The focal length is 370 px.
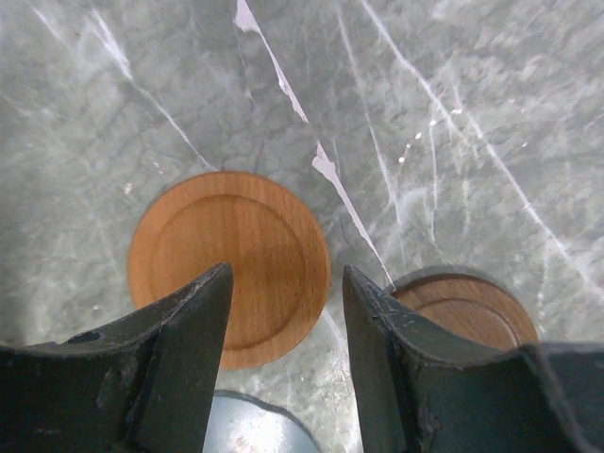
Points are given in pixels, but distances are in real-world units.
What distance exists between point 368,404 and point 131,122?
14.8 cm

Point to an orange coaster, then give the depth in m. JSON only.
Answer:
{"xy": [255, 274], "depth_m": 0.166}

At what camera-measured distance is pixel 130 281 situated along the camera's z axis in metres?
0.163

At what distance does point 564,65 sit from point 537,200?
0.205ft

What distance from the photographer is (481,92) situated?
0.167m

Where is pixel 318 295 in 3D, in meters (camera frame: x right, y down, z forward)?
(0.008, 0.030, 0.167)

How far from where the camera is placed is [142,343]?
71 millimetres

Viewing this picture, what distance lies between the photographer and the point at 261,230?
164 millimetres

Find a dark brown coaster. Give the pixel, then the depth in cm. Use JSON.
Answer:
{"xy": [461, 308], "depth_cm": 17.1}

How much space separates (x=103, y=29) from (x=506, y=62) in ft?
0.591

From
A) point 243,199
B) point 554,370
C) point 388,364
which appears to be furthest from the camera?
point 243,199

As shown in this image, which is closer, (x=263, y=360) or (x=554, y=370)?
(x=554, y=370)

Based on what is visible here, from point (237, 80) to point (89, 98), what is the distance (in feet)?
0.216

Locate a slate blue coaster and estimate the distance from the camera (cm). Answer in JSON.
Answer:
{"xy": [251, 430], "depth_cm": 17.9}

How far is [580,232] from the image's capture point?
0.175 meters

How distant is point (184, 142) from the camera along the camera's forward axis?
6.49 inches

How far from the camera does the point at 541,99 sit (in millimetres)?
169

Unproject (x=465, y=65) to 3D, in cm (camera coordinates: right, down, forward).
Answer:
(7.5, -7.4, 16.6)

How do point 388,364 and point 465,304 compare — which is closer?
point 388,364

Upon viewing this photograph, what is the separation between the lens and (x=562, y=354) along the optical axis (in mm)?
34
